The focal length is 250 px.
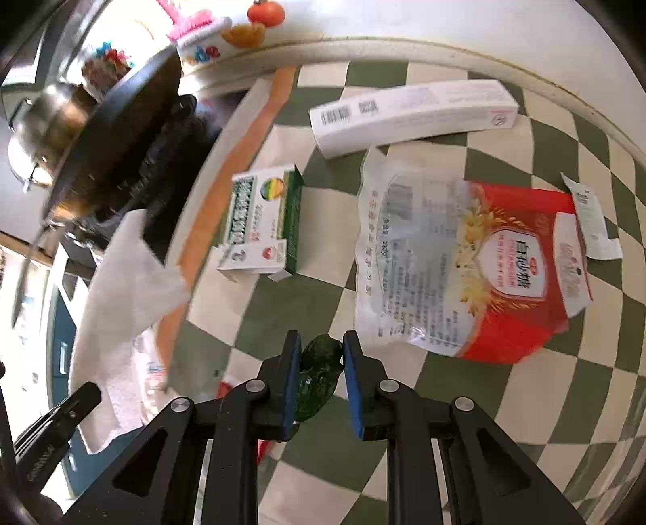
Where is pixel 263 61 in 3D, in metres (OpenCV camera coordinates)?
(-0.097, -0.358, 0.301)

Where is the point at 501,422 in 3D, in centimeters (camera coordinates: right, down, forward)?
(15.3, 12.7, 14.1)

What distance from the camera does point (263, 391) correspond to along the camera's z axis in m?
0.07

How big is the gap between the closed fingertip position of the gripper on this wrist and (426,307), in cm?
8.8

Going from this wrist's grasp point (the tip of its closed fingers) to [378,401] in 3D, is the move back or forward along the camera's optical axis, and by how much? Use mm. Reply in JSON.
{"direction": "back", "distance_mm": 56}

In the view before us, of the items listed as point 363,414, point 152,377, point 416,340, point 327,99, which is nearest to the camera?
point 363,414

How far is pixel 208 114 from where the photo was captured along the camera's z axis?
34.6cm

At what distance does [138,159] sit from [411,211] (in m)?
0.31

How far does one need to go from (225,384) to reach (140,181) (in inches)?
10.64

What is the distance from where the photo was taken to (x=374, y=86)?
25.6 cm

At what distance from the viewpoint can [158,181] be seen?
0.27 meters

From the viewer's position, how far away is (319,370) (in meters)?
0.11

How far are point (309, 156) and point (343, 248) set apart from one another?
11.7 cm

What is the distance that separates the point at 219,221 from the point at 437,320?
24.0cm

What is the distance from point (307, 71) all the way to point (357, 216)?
28.7 cm

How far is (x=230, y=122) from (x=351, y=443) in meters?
0.43

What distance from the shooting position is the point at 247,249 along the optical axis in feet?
0.73

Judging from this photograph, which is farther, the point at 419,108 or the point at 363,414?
the point at 419,108

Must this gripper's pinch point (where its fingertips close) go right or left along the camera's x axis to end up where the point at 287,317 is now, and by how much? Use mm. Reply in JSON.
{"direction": "left", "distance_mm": 30}

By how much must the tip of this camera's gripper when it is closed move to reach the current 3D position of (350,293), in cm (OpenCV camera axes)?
(2.3, -2.0, 7.7)

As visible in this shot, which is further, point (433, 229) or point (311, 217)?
point (311, 217)

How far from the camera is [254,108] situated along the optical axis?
30.8 centimetres

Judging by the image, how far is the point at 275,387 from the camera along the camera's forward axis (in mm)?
78

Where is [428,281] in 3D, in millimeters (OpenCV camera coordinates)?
(79, 6, 172)

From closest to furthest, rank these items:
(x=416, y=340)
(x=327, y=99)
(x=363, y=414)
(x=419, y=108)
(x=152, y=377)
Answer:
(x=363, y=414) < (x=416, y=340) < (x=419, y=108) < (x=152, y=377) < (x=327, y=99)

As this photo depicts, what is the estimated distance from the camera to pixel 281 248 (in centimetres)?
21.4

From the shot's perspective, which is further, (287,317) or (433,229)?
(287,317)
